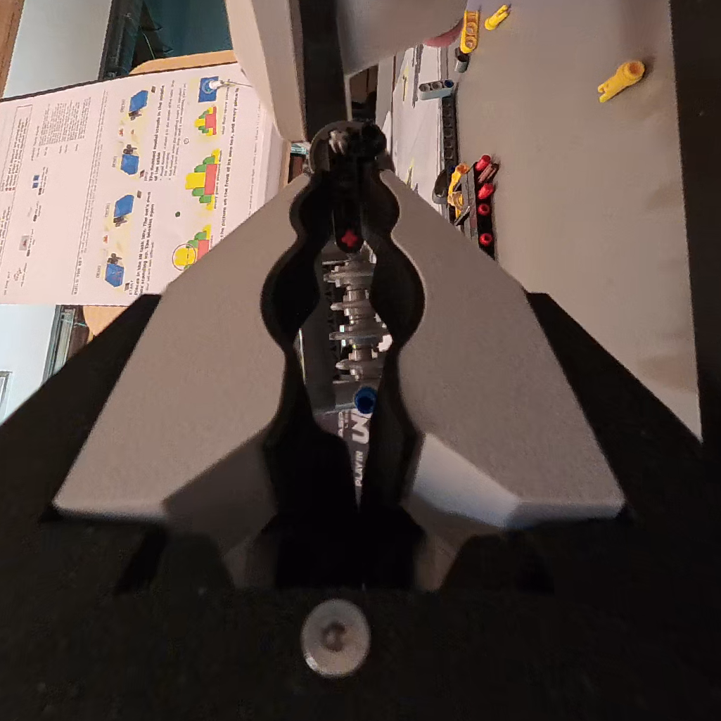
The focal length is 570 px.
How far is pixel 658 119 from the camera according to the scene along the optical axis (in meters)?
0.136

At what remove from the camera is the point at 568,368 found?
3.35 inches

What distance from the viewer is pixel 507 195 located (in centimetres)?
24.3

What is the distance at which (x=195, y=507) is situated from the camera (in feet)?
0.227

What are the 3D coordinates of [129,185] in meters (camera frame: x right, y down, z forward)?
(-0.271, -0.212, 0.624)

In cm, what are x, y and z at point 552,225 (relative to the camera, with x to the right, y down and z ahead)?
(6.8, -5.1, 19.8)

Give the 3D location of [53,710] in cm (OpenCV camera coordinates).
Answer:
(-2.5, 2.6, 5.2)

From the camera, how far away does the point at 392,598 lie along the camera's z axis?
2.29 inches

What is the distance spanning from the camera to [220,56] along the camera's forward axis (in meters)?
0.593

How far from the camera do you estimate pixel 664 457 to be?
7.5 cm

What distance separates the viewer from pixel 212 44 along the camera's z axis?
14.198 feet

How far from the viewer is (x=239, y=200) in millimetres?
577
